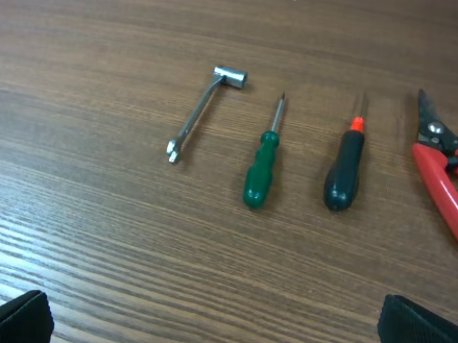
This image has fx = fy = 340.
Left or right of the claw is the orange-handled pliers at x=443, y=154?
right

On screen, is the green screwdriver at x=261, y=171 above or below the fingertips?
above

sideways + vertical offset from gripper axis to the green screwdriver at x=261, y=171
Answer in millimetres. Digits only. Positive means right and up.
32, -21

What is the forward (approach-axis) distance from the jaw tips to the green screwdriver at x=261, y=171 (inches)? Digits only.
6.1

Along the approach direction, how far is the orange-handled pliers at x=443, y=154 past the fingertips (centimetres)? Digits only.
17.6

